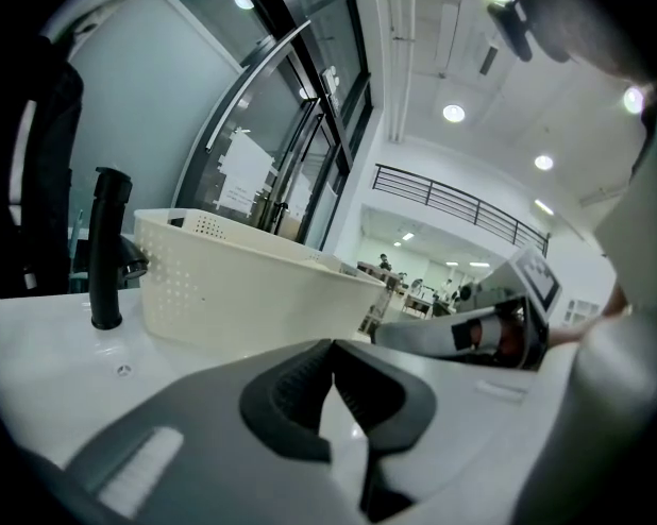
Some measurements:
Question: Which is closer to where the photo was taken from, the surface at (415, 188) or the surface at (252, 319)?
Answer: The surface at (252, 319).

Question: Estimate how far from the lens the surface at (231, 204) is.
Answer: About 108cm.

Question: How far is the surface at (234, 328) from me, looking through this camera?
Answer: About 17cm.

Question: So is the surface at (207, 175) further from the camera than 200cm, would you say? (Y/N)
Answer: N.

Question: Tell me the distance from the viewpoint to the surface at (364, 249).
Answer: About 531cm.

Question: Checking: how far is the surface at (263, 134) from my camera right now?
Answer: About 104cm.

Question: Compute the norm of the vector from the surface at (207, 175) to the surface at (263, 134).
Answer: About 61cm.

